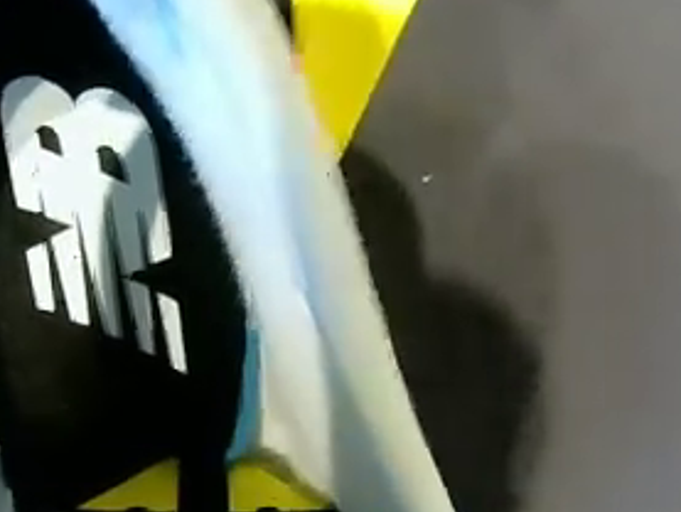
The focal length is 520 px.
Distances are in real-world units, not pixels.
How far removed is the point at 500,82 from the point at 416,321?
0.07 metres

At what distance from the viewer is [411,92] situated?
0.427 feet

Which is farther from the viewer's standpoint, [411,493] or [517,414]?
[517,414]

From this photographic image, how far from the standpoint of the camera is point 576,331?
142 millimetres

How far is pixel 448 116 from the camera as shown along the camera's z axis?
0.433 feet

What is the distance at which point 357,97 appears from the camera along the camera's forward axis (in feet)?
0.23

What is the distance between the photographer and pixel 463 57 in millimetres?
131

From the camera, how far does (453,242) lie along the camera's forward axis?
0.442 feet

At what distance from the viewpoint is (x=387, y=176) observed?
5.16 inches

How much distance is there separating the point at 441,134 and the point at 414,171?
13 millimetres

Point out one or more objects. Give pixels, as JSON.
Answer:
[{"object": "black insole", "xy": [102, 230]}]

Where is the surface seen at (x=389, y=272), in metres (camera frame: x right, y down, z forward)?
(0.013, 0.004, 0.133)

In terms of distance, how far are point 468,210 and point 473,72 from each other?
0.04m

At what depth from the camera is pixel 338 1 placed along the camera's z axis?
0.197ft

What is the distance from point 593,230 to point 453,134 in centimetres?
5.2

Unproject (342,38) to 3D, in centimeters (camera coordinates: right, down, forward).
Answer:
(0.1, -2.8, 6.3)

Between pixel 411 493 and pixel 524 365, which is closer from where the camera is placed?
pixel 411 493
